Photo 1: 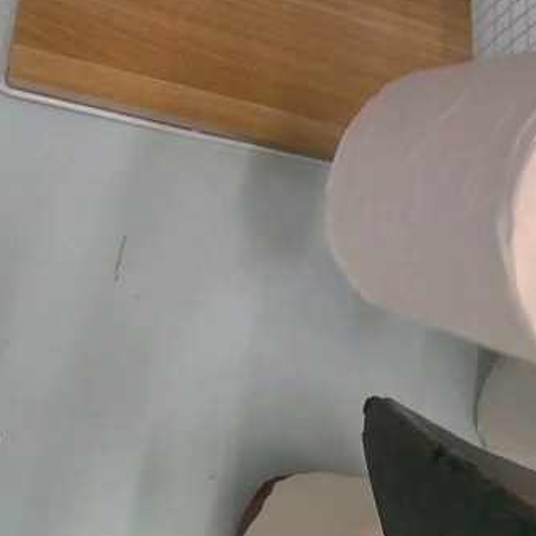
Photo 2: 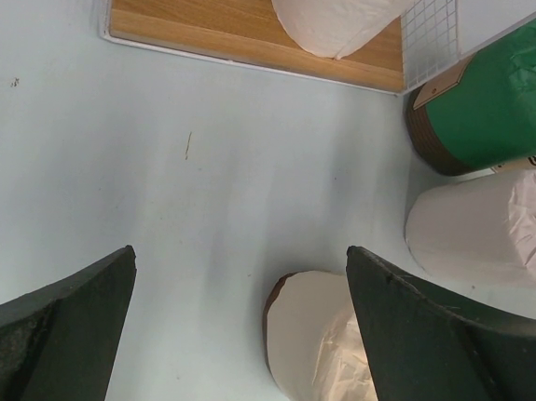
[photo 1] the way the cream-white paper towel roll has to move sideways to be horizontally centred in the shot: left.
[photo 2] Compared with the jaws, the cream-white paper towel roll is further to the right in the image.
